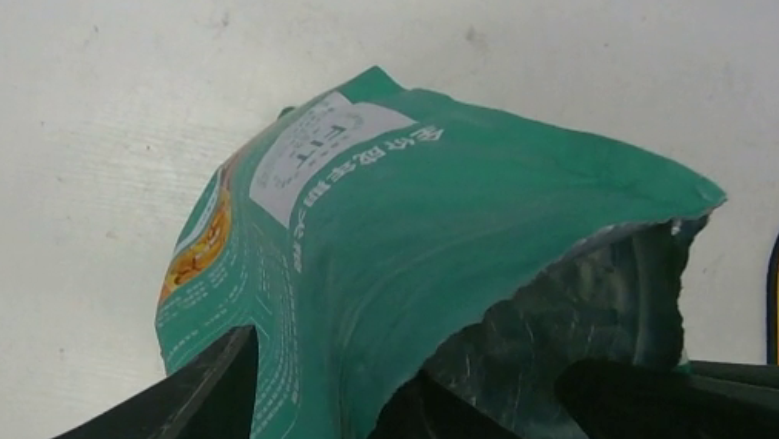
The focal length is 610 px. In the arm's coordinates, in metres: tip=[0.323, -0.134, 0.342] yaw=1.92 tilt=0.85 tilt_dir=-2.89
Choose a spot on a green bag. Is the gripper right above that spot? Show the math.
Green bag: pixel (451, 256)
Spot straight below the gripper: (287, 281)
Offset right in the picture ≈ 0.026 m
Offset up in the picture ≈ 0.022 m
Picture right, in the arm's axes = (cos(yaw), sin(yaw)) = (cos(1.92), sin(1.92)) = (-0.342, 0.940)
Picture up, in the arm's axes = (-sin(yaw), cos(yaw)) = (-0.940, -0.342)
Move = offset right × picture right + offset up × picture up = 0.026 × (-0.342, 0.940) + 0.022 × (-0.940, -0.342) = (-0.030, 0.017) m
Goal = tip + move = (0.323, -0.134) + (-0.030, 0.017) = (0.293, -0.117) m
Distance to move = √((-0.030)² + 0.017²) = 0.034 m
Lined up (within 0.02 m)? 0.034 ≥ 0.02, so no
